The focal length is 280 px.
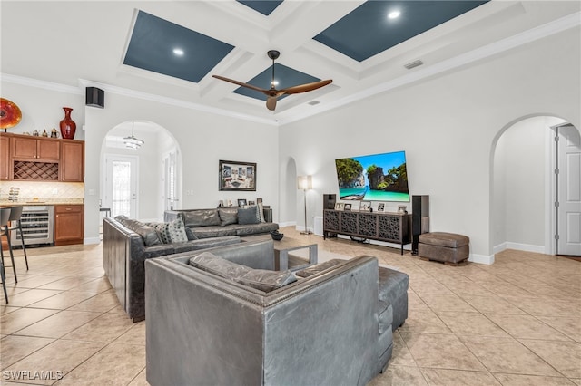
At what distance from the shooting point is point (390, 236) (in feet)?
17.3

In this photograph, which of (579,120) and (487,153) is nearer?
(579,120)

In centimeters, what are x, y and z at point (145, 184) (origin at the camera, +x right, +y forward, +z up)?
(-529, 1005, 31)

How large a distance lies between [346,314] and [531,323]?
7.65 ft

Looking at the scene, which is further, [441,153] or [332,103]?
[332,103]

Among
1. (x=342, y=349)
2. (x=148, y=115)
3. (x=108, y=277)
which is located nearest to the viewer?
(x=342, y=349)

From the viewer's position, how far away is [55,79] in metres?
5.73

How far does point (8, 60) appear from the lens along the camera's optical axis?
4.95m

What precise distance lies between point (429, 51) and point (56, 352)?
584cm

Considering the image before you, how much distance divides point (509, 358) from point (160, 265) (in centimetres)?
251

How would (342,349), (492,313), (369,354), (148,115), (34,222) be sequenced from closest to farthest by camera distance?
(342,349)
(369,354)
(492,313)
(34,222)
(148,115)

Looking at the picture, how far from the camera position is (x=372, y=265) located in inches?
64.9

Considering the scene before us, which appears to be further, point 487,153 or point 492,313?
point 487,153

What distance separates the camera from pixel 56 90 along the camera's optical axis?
19.7ft

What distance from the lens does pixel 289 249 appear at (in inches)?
136

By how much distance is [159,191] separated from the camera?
10211mm

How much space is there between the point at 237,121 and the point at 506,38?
6.19m

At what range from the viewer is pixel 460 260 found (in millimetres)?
4445

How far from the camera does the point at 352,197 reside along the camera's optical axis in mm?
6473

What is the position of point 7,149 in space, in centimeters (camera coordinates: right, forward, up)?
(-550, 536, 86)

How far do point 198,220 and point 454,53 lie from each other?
543 cm

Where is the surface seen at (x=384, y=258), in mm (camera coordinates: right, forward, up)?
(1653, 4840, -1158)

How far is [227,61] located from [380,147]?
11.7ft
